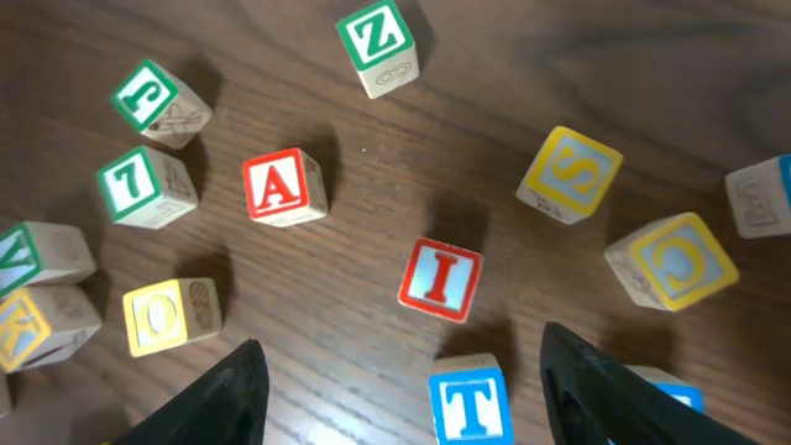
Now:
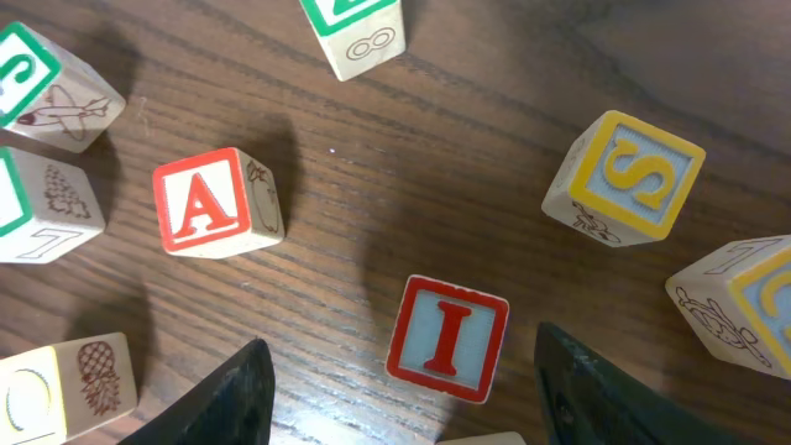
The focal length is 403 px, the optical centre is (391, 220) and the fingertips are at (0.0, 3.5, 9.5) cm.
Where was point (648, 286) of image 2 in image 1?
[591, 252]
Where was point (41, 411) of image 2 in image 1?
[170, 322]
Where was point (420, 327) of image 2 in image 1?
[423, 271]
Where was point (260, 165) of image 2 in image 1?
[312, 160]
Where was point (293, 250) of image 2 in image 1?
[334, 222]
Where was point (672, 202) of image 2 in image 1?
[598, 190]
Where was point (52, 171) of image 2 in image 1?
[166, 162]
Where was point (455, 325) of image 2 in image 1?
[446, 269]
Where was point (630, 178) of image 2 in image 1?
[569, 174]
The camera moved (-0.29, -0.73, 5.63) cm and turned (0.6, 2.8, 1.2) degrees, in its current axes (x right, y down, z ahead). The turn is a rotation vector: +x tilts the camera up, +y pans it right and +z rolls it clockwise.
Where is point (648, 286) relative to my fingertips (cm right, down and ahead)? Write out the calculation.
Match in image 1: (591, 252)
Lens distortion: small
Without the rotation = (591, 252) rotated by (-0.6, -2.8, -1.2) degrees = (568, 252)
Disparity in x = 568 - 648 = -80 px
Pixels from centre = 568 - 391 = 177 px
Depth = (focal length * move right - pixels from centre * move ahead) / disparity = (403 * (-0.29) - 177 * 5.63) / (-80) = (-116.87 - 996.51) / (-80) = -1113.38 / (-80) = 13.9 cm
Right of the camera = (x - centre x) * depth / focal length = (648 - 391) * 13.9 / 403 = 8.9 cm
Down from the camera = (y - centre y) * depth / focal length = (286 - 220) * 13.9 / 403 = 2.3 cm
From the fingertips = (right, down, depth) - fingertips = (8.9, 2.3, 13.9) - (0.0, 3.5, 9.5) = (8.9, -1.2, 4.4) cm
Between the fingers? no
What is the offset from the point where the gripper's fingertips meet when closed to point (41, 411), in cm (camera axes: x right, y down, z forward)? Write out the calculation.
Match in image 1: (170, 322)
Lens distortion: small
Without the rotation = (170, 322) rotated by (-0.6, -2.8, -1.2) degrees = (145, 334)
Disparity in x = 145 - 41 = 104 px
Pixels from centre = 145 - 391 = -246 px
Depth = (focal length * move right - pixels from centre * move ahead) / disparity = (403 * (-0.29) - (-246) * 5.63) / 104 = (-116.87 - (-1384.98)) / 104 = 1268.11 / 104 = 12.2 cm
Right of the camera = (x - centre x) * depth / focal length = (41 - 391) * 12.2 / 403 = -10.6 cm
Down from the camera = (y - centre y) * depth / focal length = (411 - 220) * 12.2 / 403 = 5.8 cm
From the fingertips = (right, down, depth) - fingertips = (-10.6, 5.8, 12.2) - (0.0, 3.5, 9.5) = (-10.6, 2.3, 2.7) cm
Between the fingers? no
